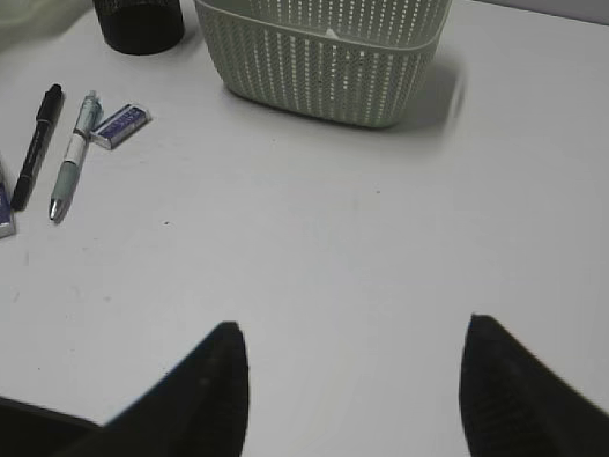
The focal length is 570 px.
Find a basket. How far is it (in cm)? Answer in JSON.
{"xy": [328, 41], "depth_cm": 42.9}
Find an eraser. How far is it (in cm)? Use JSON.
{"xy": [120, 126], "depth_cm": 46.8}
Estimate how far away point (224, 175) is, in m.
0.457
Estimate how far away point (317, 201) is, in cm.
44.7
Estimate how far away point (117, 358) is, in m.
0.355
